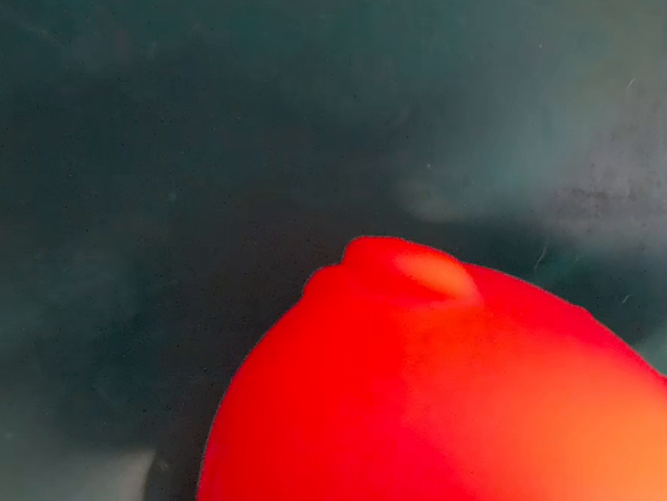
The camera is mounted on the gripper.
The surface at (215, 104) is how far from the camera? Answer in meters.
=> Its depth is about 0.128 meters.
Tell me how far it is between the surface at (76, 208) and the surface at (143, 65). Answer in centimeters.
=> roughly 3.2 centimeters
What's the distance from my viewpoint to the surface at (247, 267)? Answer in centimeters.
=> Roughly 13.8 centimeters from the viewpoint.
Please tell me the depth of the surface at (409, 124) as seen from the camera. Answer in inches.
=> It's about 5.6 inches away.
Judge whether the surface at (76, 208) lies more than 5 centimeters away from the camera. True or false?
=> True.
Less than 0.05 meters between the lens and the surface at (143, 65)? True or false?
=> False.
